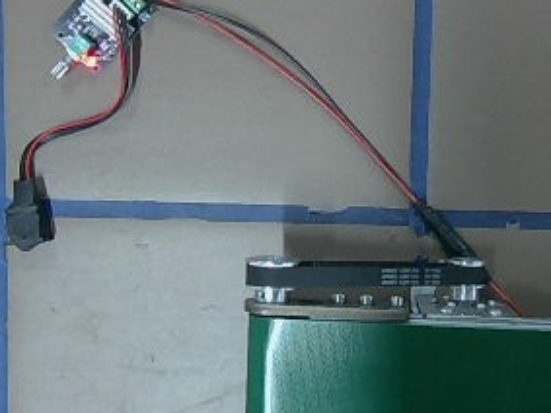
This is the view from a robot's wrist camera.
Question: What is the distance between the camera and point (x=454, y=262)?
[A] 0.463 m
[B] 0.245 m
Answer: [A]

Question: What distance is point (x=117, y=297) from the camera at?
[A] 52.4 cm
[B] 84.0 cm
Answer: [A]

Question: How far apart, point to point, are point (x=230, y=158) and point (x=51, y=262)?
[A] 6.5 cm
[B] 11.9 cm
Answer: [B]

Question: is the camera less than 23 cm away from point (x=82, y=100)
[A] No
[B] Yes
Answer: [A]

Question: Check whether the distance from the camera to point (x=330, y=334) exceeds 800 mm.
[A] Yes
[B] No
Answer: [B]

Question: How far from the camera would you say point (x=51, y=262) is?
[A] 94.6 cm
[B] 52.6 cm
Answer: [B]

